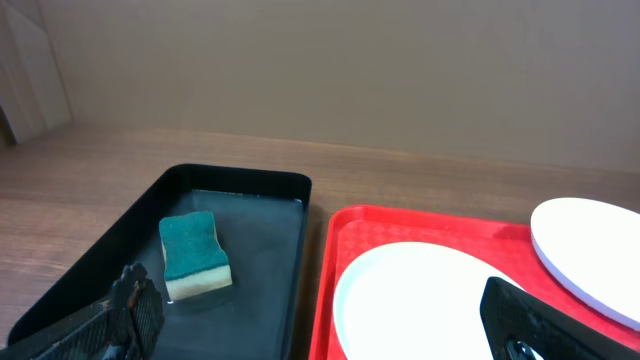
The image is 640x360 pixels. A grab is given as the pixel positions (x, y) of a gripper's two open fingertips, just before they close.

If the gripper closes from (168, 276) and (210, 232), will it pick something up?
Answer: No

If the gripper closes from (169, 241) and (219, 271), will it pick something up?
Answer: No

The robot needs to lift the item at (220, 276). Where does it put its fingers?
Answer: [[154, 269], [229, 250]]

